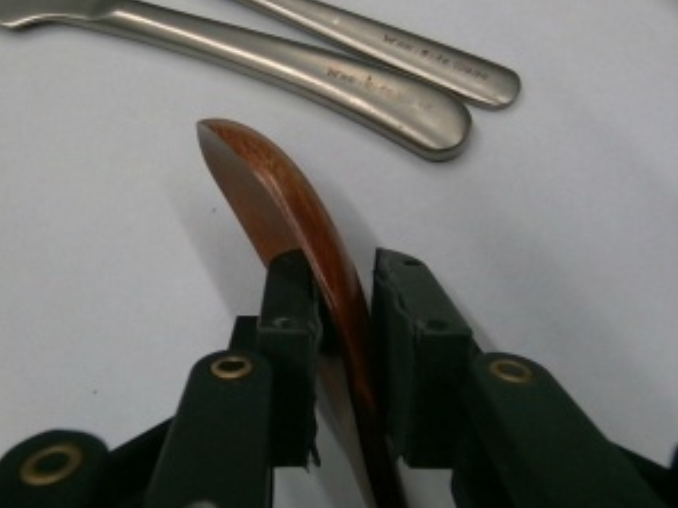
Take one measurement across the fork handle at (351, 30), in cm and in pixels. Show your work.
Physical size ≈ 1.1 cm
Edge pixels: (344, 48), (358, 14)
Apparent size = √((358 - 344)² + (48 - 14)²) = 37 px
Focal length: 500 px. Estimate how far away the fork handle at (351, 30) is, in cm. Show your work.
Depth = focal length · physical size / apparent size = 500 · 1.1 / 37 = 14.9 cm
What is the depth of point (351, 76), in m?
0.131
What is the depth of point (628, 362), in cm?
10.3
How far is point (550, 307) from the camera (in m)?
0.108
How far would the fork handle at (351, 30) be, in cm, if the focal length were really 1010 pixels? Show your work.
Depth = focal length · physical size / apparent size = 1010 · 1.1 / 37 = 30.0 cm
